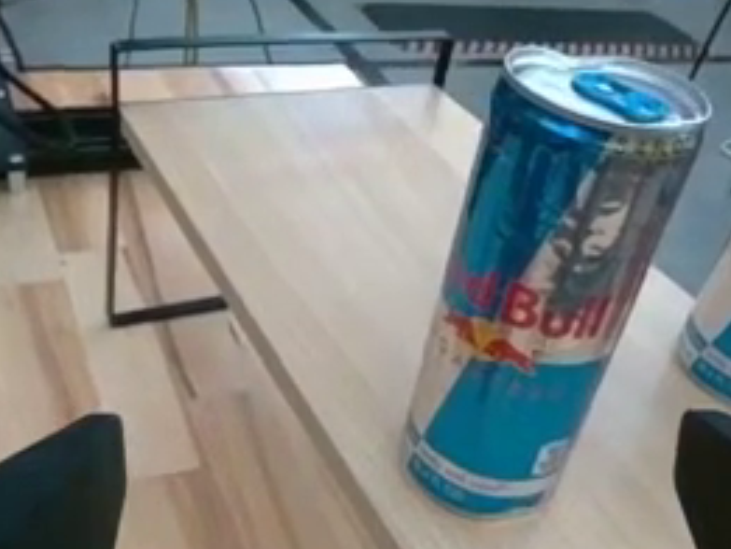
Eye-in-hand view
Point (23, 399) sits 19.3 in from the camera.
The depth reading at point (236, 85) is 33.3 in.
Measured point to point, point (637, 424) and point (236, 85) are 23.7 in apart.
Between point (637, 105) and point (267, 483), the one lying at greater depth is point (267, 483).
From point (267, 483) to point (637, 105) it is 12.3 in.
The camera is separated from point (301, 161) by 17.9 in.
